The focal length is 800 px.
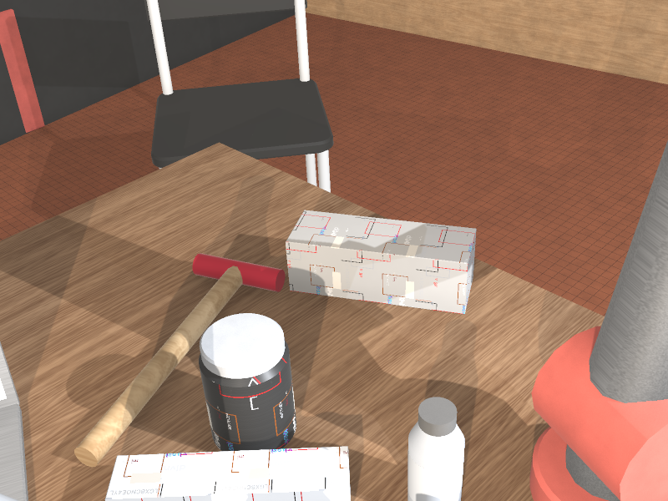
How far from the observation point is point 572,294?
2.12 m

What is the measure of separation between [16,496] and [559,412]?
46.5cm

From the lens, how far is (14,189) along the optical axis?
274.1 cm

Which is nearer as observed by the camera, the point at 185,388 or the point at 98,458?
the point at 98,458

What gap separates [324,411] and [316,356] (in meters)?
0.08

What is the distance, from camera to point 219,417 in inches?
27.73

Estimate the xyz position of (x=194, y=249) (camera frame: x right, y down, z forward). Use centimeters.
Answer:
(-17.9, -0.2, 102.3)

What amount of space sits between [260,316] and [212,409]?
0.301 feet

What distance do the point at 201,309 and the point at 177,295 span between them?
0.255 ft

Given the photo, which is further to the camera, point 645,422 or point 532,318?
point 532,318

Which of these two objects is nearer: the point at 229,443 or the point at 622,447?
the point at 622,447

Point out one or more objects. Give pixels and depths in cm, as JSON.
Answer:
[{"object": "hammer", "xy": [176, 347], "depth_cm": 83.0}, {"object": "jar", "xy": [247, 383], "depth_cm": 67.4}, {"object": "box", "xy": [382, 260], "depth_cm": 87.9}]

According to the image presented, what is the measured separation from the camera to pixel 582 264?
2.23m

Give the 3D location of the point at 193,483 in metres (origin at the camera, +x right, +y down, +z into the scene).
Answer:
(-0.117, 0.193, 0.663)

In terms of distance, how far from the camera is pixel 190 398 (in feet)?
2.62

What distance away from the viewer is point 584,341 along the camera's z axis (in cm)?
63.1

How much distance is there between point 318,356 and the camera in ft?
2.77

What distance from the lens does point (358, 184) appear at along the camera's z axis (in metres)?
2.67
